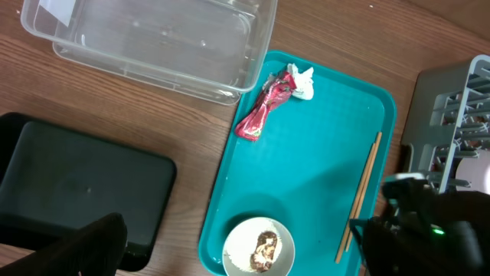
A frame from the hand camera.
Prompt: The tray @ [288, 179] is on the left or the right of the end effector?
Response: Right.

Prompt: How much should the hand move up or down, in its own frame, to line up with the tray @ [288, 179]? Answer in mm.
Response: 200 mm down.

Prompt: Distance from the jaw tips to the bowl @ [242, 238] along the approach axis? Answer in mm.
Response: Approximately 240 mm.

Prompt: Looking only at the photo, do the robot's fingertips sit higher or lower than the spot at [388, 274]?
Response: Higher.

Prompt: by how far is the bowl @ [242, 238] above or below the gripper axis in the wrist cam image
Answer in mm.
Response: 270 mm down.

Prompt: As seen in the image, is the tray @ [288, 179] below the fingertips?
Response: No.

